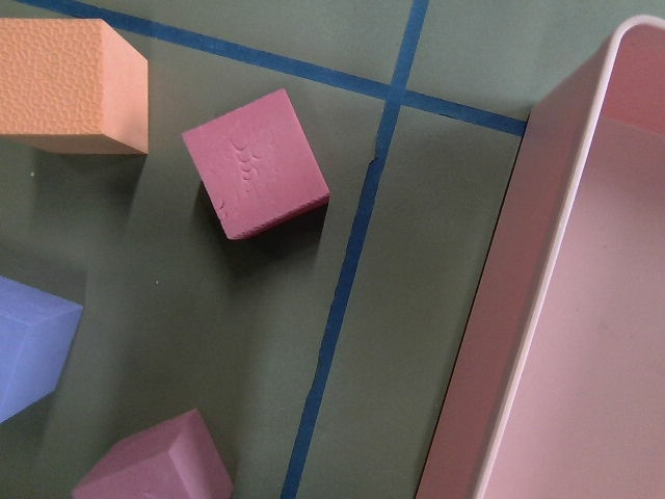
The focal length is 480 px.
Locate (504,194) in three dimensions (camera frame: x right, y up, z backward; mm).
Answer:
(108, 33, -302)

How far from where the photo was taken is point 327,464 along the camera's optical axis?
30.8 cm

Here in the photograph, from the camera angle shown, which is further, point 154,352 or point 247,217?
point 154,352

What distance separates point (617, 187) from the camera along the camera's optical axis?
30.2 cm

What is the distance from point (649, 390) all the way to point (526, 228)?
0.525 feet

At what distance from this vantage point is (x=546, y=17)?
0.297 m

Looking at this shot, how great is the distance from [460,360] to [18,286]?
275 mm

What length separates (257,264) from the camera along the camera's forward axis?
0.985 ft

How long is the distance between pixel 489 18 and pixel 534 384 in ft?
0.762

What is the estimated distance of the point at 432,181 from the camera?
0.300 m

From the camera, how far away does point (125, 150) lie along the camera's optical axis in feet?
0.925

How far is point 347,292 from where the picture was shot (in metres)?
0.303

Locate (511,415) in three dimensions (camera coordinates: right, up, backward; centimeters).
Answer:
(11.5, -10.8, -30.8)

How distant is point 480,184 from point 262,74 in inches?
5.97

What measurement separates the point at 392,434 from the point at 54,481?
0.715 ft

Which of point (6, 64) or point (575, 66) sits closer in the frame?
point (6, 64)

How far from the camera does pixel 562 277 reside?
30.4cm

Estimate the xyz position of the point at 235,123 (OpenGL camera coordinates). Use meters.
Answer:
(-0.049, 0.063, -0.242)

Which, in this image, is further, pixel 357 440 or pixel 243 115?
pixel 357 440

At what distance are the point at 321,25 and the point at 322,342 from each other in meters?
0.197

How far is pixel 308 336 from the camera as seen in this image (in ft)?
0.996
